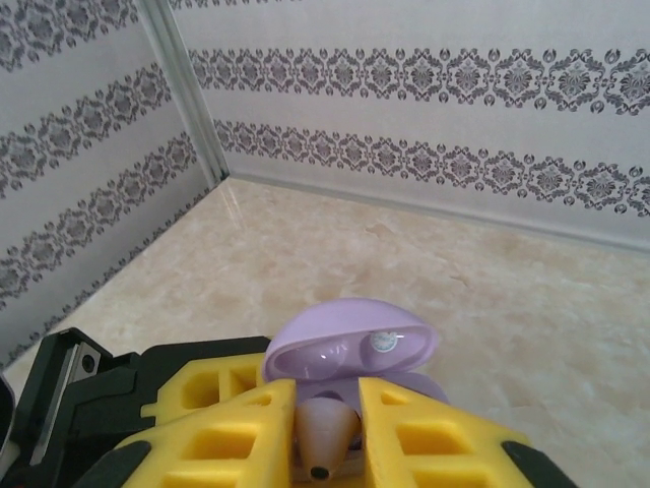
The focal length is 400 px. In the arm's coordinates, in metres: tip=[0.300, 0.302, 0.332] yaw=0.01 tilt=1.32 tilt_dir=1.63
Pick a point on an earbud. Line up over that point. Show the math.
Earbud: pixel (323, 435)
Where the gripper would land: (327, 399)
Offset right in the image ≈ 0.000 m
Offset up in the image ≈ -0.011 m
Image right, in the arm's axes = (cos(yaw), sin(yaw)) = (cos(0.01), sin(0.01)) = (1.000, 0.010)
Image up, in the arm's axes = (-sin(yaw), cos(yaw)) = (-0.010, 1.000)
Move = offset right × image right + offset up × image up = 0.000 × (1.000, 0.010) + (-0.011) × (-0.010, 1.000) = (0.000, -0.011) m
Target = tip + move = (0.300, 0.302) + (0.000, -0.011) = (0.300, 0.291) m
Distance to move = √(0.000² + (-0.011)²) = 0.011 m
Lined up before moving (within 0.02 m)? 0.011 < 0.02, so yes
